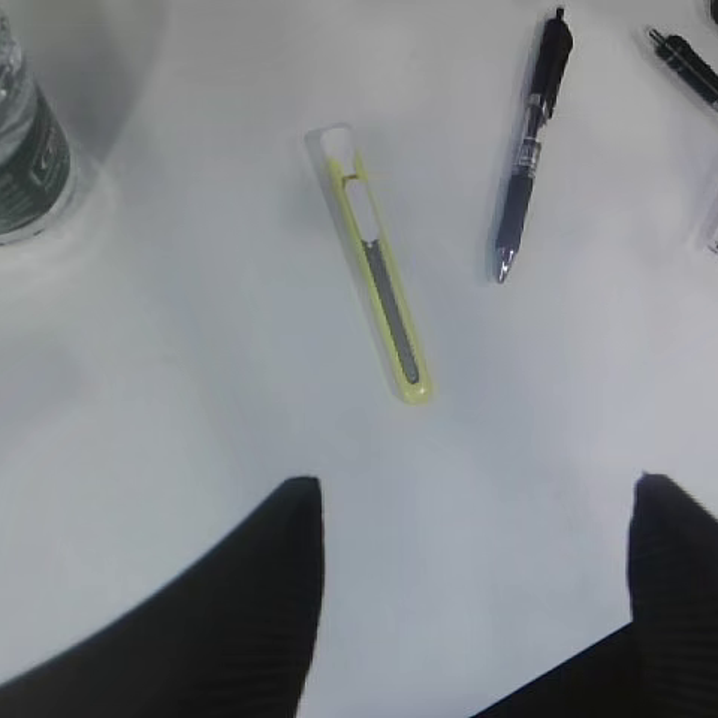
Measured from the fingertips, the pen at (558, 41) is 31 centimetres away.
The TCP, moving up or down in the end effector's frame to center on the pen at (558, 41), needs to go 8 centimetres up.
